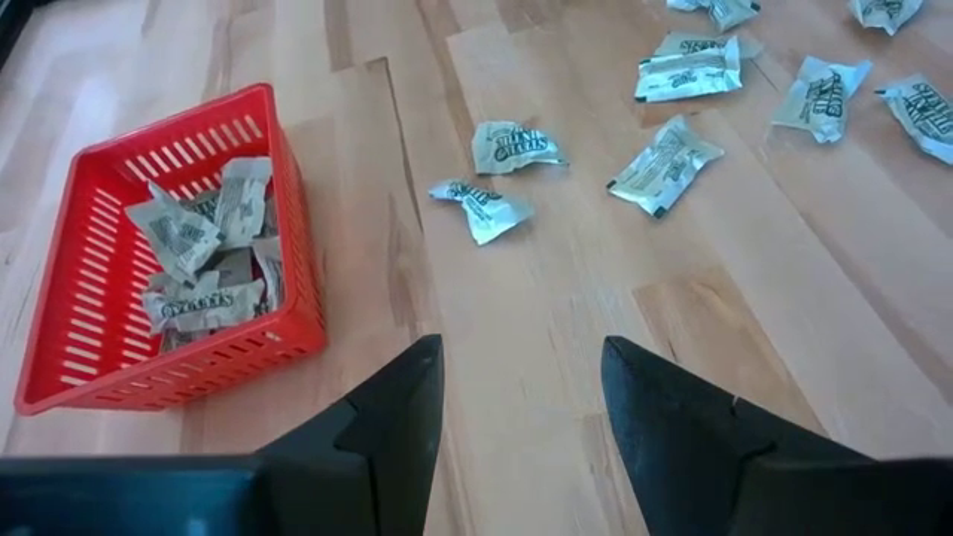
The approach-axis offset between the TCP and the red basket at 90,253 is 4.9 in.
